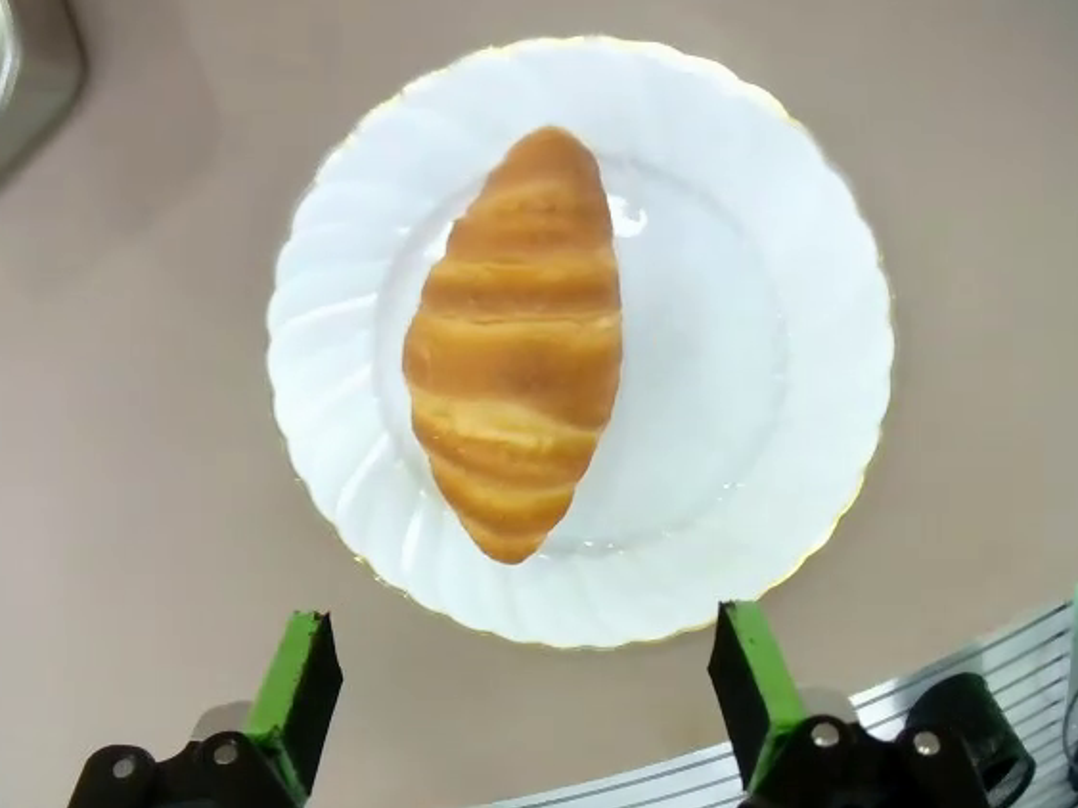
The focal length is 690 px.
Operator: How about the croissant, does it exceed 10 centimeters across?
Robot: Nope.
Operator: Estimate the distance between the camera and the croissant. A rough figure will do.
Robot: 20 centimeters.
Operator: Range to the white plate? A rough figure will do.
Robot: 24 centimeters.
